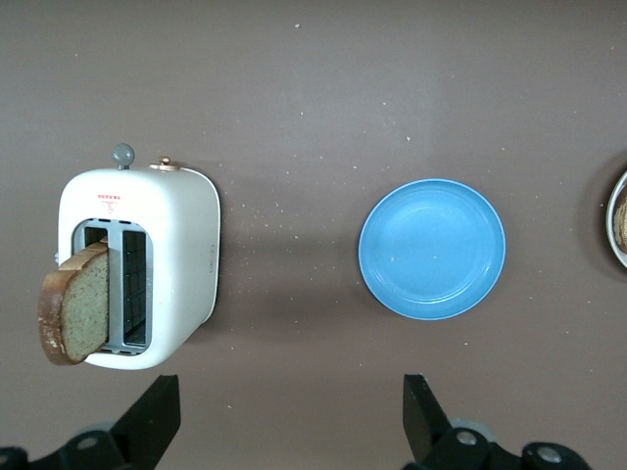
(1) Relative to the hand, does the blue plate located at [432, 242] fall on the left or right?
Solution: Right
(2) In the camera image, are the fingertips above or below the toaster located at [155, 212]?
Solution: Below
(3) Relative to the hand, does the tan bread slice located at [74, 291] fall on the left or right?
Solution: Left
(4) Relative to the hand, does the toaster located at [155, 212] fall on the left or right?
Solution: Left
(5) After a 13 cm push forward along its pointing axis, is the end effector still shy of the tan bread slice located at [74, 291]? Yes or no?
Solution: Yes
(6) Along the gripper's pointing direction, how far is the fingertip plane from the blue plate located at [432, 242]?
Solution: 14.7 in
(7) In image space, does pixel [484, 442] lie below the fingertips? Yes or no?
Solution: Yes
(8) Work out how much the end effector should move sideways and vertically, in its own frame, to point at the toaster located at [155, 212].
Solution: Left 6.1 in and up 2.7 in
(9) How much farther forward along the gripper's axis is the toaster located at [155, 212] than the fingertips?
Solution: 9.0 in
